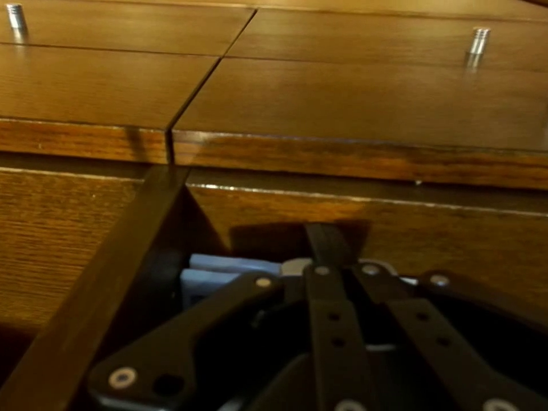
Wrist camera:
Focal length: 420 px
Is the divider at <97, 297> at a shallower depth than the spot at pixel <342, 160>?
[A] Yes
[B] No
A

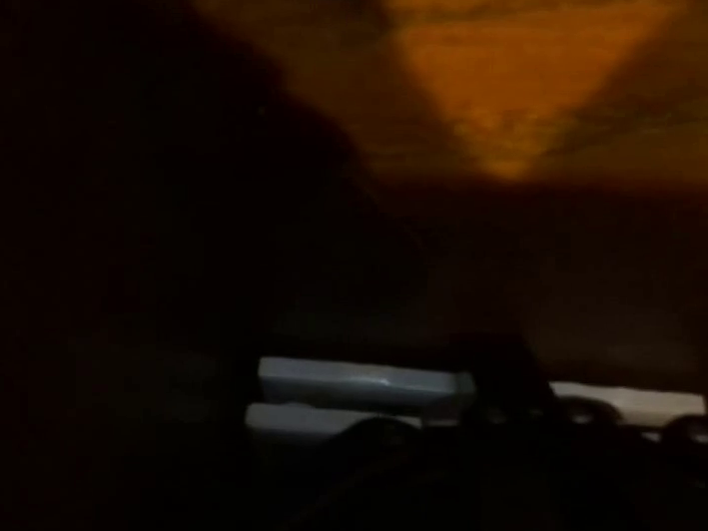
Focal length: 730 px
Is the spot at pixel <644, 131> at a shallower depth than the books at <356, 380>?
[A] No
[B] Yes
B

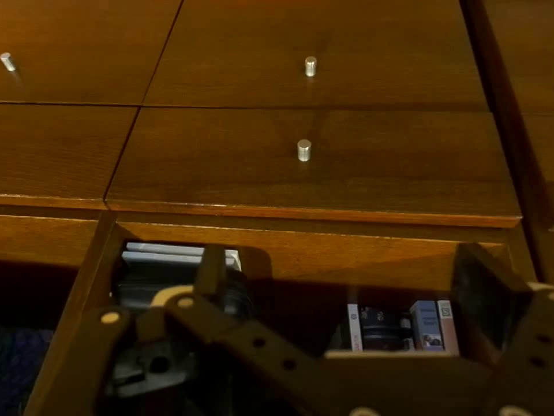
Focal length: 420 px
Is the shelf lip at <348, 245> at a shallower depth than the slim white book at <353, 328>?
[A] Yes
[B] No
A

